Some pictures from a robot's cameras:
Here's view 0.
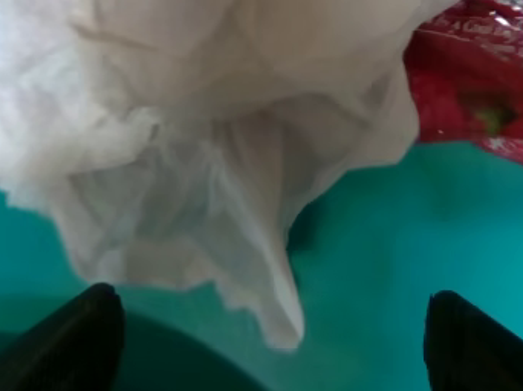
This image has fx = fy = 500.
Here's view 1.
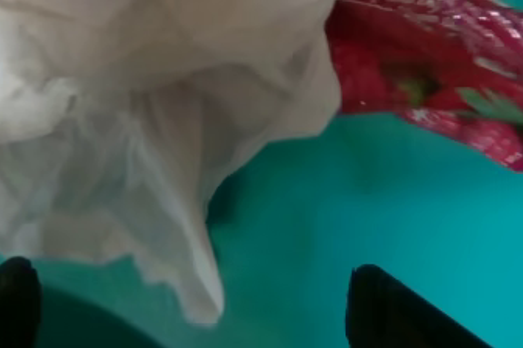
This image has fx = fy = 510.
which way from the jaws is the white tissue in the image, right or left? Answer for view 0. Left
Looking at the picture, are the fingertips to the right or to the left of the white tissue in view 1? Right
